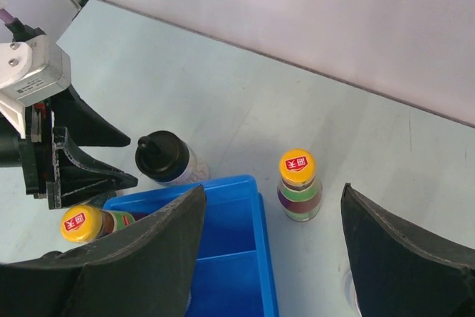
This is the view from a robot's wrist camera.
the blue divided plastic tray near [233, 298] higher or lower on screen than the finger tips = lower
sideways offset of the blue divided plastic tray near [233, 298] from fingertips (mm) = 54 left
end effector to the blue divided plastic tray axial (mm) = 33
